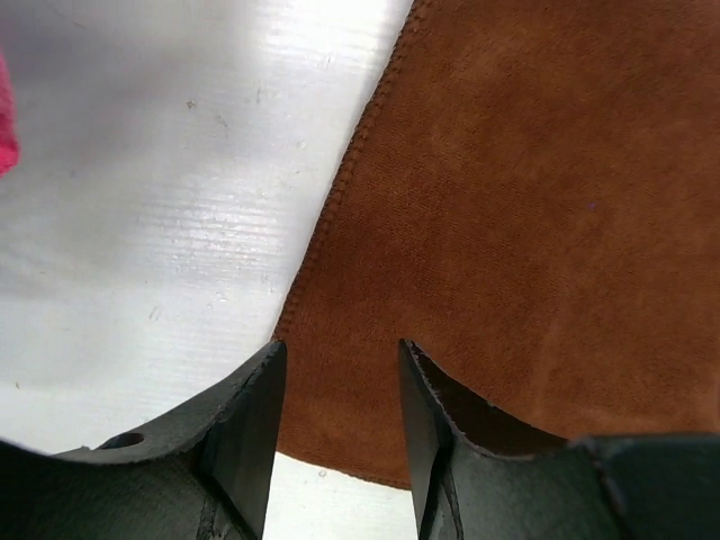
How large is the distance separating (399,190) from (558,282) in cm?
8.3

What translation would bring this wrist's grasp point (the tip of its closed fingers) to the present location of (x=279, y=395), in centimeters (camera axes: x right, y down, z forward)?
(-1.8, 1.2, -1.7)

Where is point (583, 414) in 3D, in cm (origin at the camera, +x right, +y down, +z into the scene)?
(10.9, 7.1, 21.9)

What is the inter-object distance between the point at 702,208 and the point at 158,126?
0.23 metres

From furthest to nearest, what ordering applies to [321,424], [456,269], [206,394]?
1. [321,424]
2. [456,269]
3. [206,394]

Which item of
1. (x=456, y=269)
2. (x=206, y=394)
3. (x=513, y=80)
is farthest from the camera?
(x=456, y=269)

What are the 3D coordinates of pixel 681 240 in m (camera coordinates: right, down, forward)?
(0.138, -0.015, 0.190)

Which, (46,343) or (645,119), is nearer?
(645,119)

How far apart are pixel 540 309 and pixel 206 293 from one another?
15.1cm

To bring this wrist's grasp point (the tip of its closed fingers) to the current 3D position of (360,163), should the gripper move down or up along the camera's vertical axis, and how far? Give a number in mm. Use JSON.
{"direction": "up", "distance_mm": 68}

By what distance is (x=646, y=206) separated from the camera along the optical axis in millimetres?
184

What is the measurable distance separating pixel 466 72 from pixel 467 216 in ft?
0.18

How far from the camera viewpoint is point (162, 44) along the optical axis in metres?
0.16

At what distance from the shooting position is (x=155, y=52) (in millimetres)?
158

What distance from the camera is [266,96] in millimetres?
165

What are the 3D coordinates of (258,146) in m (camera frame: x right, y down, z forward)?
(-0.043, -0.050, 0.172)

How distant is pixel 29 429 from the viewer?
216 mm

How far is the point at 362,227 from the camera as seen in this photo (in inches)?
7.25

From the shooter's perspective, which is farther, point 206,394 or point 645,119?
point 645,119

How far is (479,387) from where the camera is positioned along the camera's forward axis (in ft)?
0.70

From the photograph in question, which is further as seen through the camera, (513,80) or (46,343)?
(46,343)

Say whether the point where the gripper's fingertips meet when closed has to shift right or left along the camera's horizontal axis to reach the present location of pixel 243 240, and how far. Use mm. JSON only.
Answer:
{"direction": "left", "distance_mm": 44}

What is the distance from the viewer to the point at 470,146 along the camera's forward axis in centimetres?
17.4

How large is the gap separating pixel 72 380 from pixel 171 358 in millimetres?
50

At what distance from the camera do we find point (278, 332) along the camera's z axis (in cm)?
19.9

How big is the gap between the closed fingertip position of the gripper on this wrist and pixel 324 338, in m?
0.06

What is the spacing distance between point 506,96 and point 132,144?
146 millimetres
